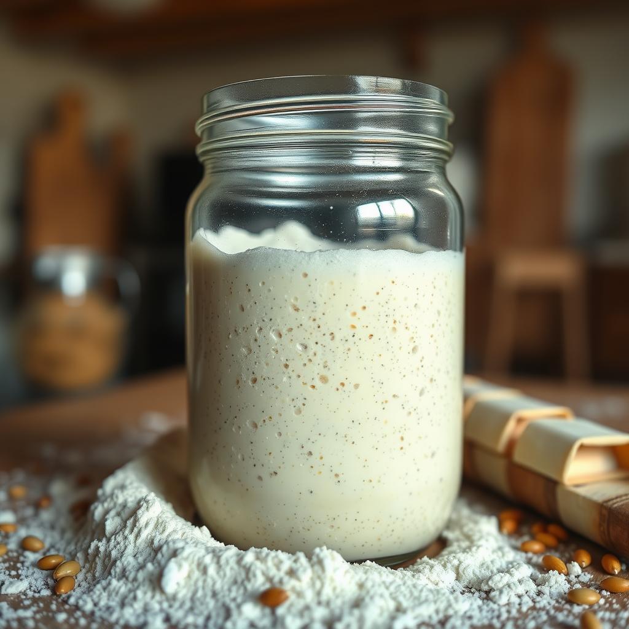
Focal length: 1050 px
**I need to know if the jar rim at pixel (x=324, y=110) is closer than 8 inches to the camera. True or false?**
false

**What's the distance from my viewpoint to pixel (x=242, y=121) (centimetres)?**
Along the camera's viewing axis, pixel (x=242, y=121) is 30.1 centimetres out.

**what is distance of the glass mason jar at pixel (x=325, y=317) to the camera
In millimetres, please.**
The glass mason jar at pixel (x=325, y=317) has a depth from the camera of 290 millimetres.

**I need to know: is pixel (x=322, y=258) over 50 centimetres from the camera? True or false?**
false

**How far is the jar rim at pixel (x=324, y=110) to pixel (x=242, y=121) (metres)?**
Pixel (x=242, y=121) lies at a distance from the jar rim at pixel (x=324, y=110) of about 0.025 metres.

